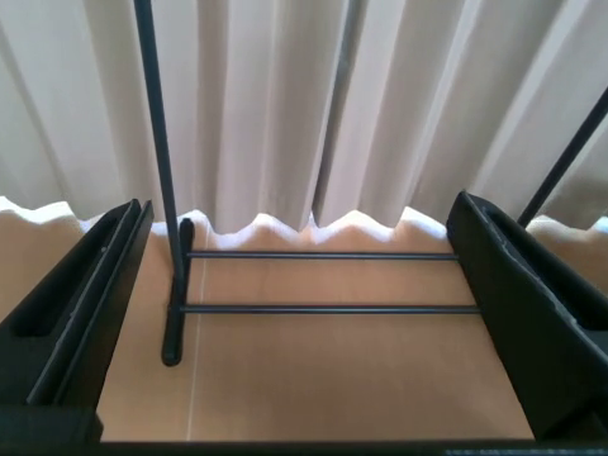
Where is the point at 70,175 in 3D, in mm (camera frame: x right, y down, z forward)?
(-583, -132, 984)

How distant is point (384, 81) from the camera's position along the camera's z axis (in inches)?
35.44

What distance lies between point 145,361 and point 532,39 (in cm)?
102.4

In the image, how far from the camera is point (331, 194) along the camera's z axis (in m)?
1.070

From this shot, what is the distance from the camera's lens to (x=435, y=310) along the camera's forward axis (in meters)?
1.027

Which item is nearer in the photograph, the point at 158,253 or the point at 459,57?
the point at 459,57

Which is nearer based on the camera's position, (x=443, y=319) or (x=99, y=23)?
(x=99, y=23)

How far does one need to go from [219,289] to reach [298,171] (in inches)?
13.64

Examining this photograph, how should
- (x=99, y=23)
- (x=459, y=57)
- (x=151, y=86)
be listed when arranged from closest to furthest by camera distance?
(x=151, y=86) → (x=99, y=23) → (x=459, y=57)

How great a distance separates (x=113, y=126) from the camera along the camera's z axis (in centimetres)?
91.0

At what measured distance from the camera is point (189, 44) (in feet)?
2.597

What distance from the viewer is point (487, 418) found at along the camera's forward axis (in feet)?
2.842

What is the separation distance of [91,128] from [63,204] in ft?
0.992

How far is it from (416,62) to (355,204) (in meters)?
0.427

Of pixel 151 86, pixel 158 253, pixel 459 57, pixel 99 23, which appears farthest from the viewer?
pixel 158 253

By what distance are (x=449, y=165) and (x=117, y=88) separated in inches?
32.34

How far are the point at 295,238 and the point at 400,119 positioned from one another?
0.417 meters

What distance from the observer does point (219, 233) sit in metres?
1.124

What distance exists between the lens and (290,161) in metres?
1.003

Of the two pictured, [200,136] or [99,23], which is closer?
[99,23]

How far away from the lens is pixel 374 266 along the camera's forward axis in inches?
44.07

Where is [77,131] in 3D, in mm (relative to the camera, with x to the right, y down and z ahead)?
(-518, -223, 904)

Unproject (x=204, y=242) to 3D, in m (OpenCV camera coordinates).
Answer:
(-0.272, 0.038, 1.108)
